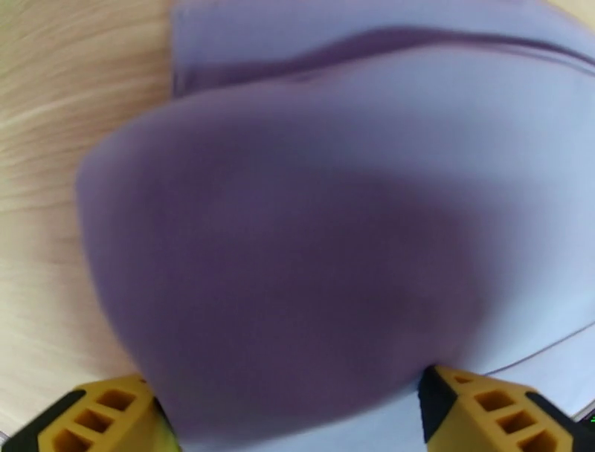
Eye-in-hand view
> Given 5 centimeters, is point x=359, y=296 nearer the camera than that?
No
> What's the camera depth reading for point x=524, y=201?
7.2 centimeters
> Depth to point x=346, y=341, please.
7.9 centimeters
